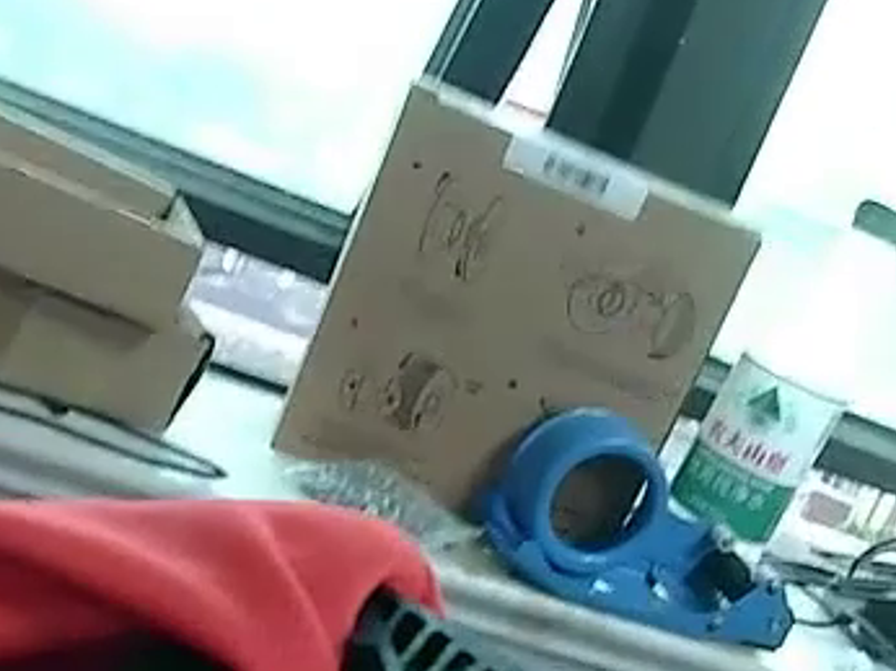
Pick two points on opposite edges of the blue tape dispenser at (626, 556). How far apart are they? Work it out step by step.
Physical size ≈ 14.3 cm
Edges: (521, 441), (699, 636)
Size in pixels = √((699 − 521)² + (636 − 441)²) = 264 px
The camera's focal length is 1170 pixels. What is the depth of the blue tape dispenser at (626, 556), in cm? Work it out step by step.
Distance = focal length × physical size ÷ size in pixels = 1170 × 14.3 ÷ 264 = 63.4 cm
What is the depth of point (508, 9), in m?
0.799
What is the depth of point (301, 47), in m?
0.874
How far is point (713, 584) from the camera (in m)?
0.657
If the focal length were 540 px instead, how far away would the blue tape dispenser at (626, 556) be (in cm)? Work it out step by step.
Distance = focal length × physical size ÷ size in pixels = 540 × 14.3 ÷ 264 = 29.2 cm
